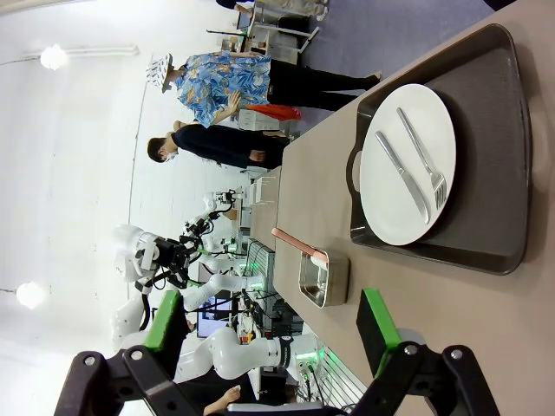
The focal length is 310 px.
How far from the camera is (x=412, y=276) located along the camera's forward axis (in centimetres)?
45.7

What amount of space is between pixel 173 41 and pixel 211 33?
0.54 metres

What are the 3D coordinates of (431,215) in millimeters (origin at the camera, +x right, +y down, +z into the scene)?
(210, 2, 399)

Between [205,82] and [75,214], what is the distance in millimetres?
2978

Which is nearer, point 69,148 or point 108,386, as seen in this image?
point 108,386

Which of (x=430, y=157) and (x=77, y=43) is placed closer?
(x=430, y=157)

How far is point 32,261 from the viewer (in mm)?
3435

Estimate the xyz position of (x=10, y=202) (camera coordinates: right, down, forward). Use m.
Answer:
(-3.805, -0.160, 3.296)

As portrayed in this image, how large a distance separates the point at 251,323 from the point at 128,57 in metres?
3.87

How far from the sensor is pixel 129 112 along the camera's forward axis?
12.402 ft

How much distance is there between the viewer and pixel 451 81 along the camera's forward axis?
381 mm

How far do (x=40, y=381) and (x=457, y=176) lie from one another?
4789 millimetres

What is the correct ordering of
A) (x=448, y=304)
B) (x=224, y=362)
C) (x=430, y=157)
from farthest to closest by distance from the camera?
1. (x=224, y=362)
2. (x=430, y=157)
3. (x=448, y=304)

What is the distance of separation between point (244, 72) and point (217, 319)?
2391mm

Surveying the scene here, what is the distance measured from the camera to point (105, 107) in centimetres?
367.8

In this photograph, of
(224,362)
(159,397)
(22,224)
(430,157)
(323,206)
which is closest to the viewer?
(159,397)

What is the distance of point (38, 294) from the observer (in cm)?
301.3

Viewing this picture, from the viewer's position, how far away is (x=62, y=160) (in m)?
3.53

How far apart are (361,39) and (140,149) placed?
303.0cm

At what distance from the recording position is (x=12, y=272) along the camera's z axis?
3.33 m

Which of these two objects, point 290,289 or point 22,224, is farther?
point 22,224

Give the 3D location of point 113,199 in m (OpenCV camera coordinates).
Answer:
(-2.194, -0.184, 3.771)

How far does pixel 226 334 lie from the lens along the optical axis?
1087 millimetres
